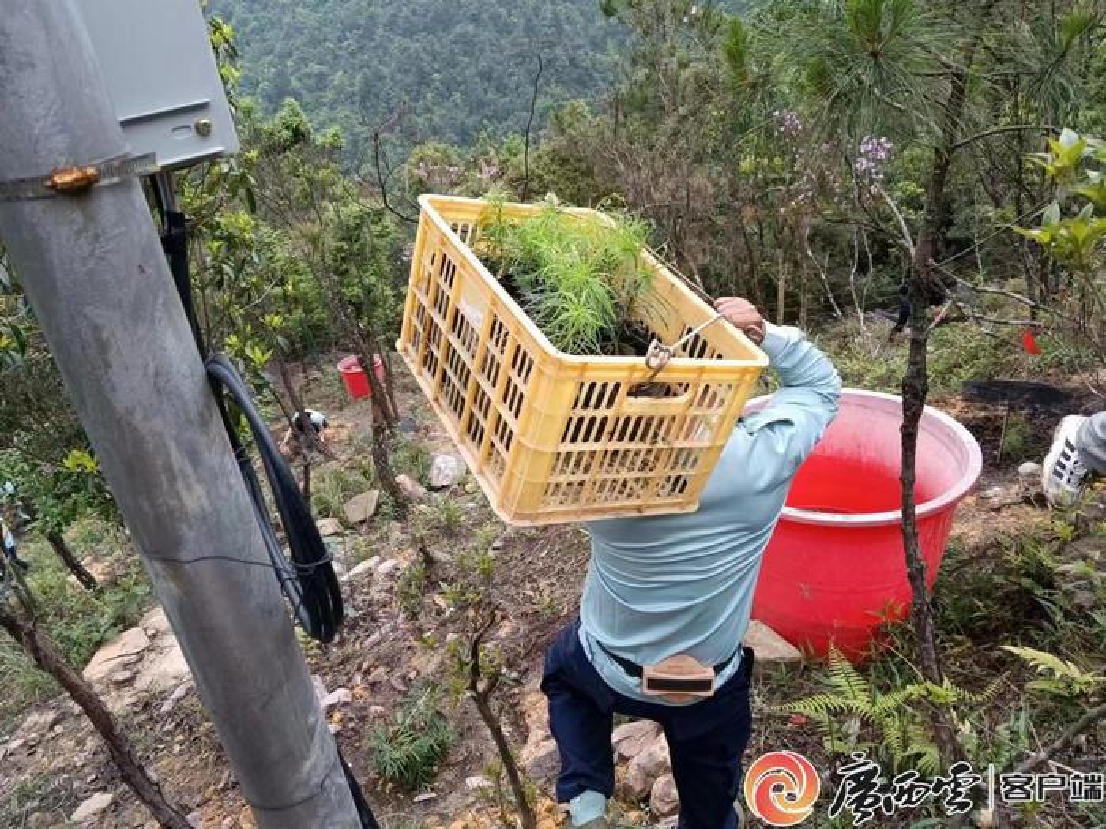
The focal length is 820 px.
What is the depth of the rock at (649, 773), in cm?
259.4
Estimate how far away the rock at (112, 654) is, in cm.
434.4
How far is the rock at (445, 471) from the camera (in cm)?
591.8
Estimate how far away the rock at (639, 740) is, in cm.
278.3
